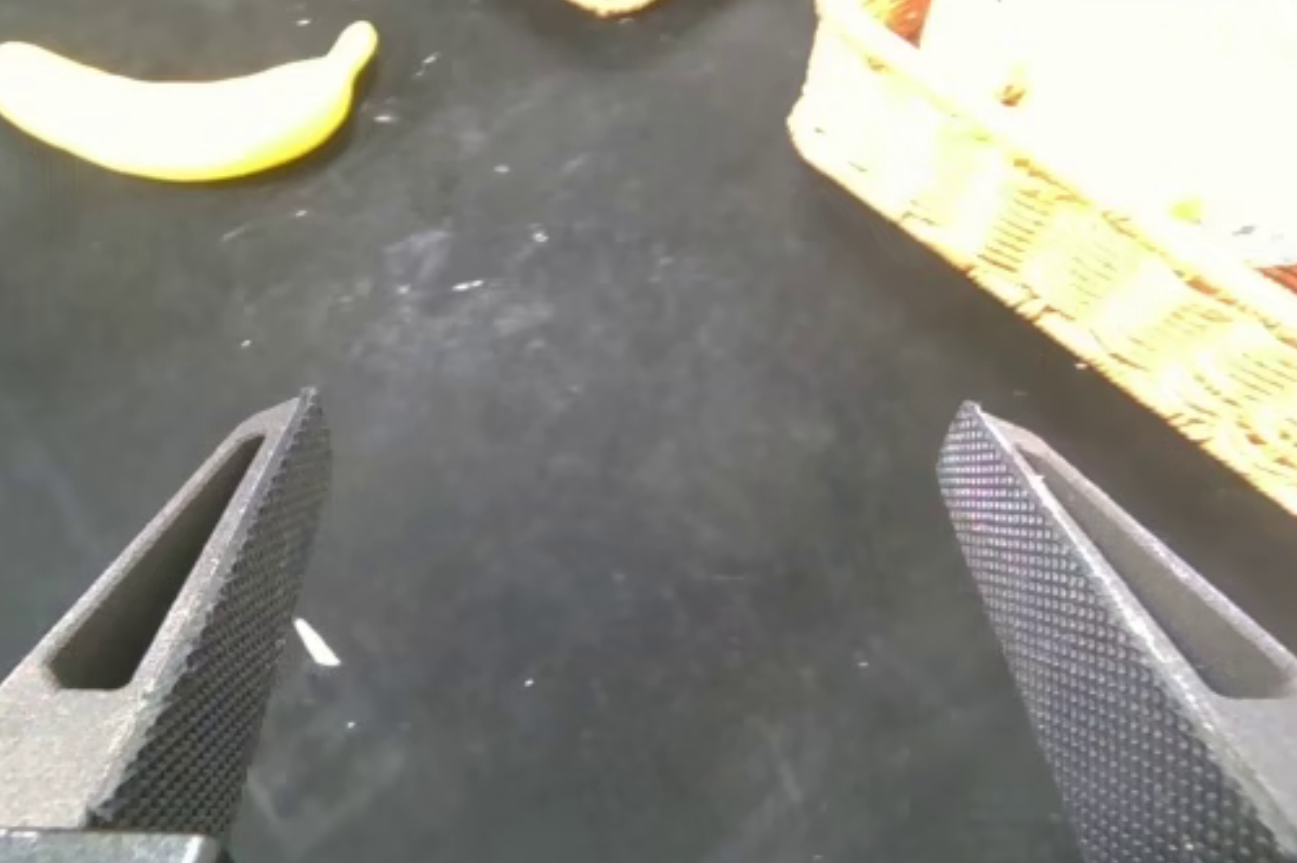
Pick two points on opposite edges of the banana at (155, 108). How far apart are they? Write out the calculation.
Physical span ≈ 16.1 cm
Endpoints: (3, 118), (354, 97)
Span in the image = √((354 - 3)² + (118 - 97)²) = 352 px
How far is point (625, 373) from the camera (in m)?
0.315
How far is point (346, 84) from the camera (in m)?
0.365
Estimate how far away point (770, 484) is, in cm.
29.4
